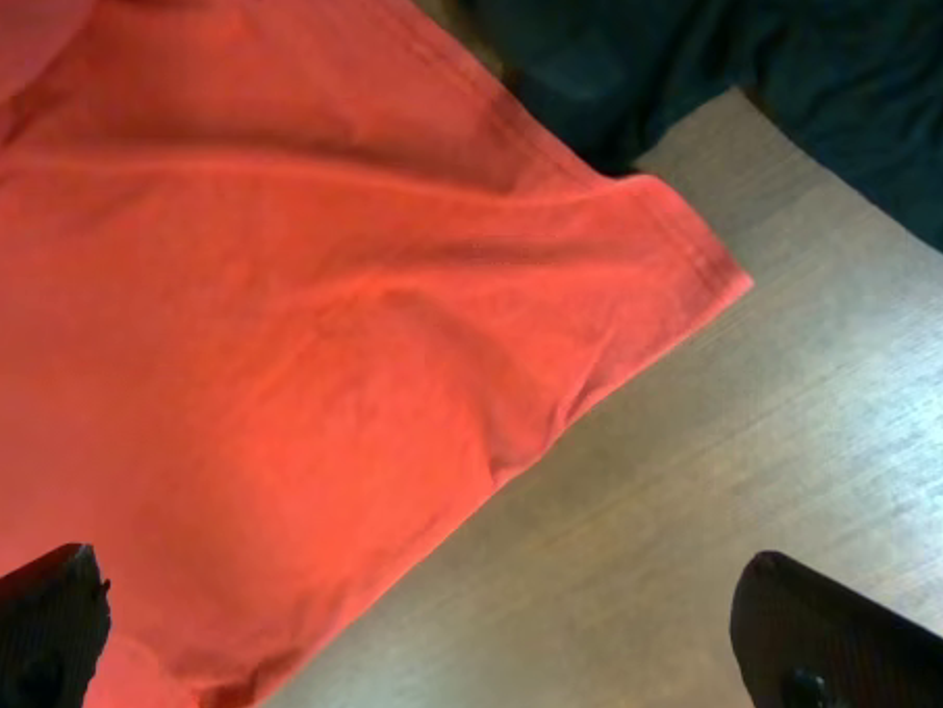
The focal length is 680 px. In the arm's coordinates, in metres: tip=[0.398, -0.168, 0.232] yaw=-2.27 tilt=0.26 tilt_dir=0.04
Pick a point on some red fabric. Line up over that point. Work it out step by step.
Red fabric: pixel (209, 292)
Going straight down, the gripper lands at: (508, 291)
Offset right in the image ≈ -0.155 m
Offset up in the image ≈ -0.006 m
Image right, in the arm's axes = (cos(yaw), sin(yaw)) = (cos(-2.27), sin(-2.27)) = (-0.644, -0.765)
Image up, in the arm's axes = (-sin(yaw), cos(yaw)) = (0.765, -0.644)
Move = offset right · image right + offset up · image up = -0.155 · (-0.644, -0.765) + (-0.006) · (0.765, -0.644) = (0.095, 0.122) m
New position = tip + move = (0.398, -0.168) + (0.095, 0.122) = (0.493, -0.046) m
Distance to move = √(0.095² + 0.122²) = 0.155 m
Already lined up (within 0.02 m)? 0.155 ≥ 0.02, so no
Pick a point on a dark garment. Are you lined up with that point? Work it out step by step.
Dark garment: pixel (912, 63)
Going straight down, the gripper lands at: (508, 291)
Offset right in the image ≈ 0.158 m
Offset up in the image ≈ 0.099 m
Image right, in the arm's axes = (cos(yaw), sin(yaw)) = (cos(-2.27), sin(-2.27)) = (-0.644, -0.765)
Image up, in the arm's axes = (-sin(yaw), cos(yaw)) = (0.765, -0.644)
Move = offset right · image right + offset up · image up = 0.158 · (-0.644, -0.765) + 0.099 · (0.765, -0.644) = (-0.026, -0.185) m
New position = tip + move = (0.398, -0.168) + (-0.026, -0.185) = (0.372, -0.353) m
Distance to move = √((-0.026)² + (-0.185)²) = 0.187 m
Lined up (within 0.02 m)? 0.187 ≥ 0.02, so no
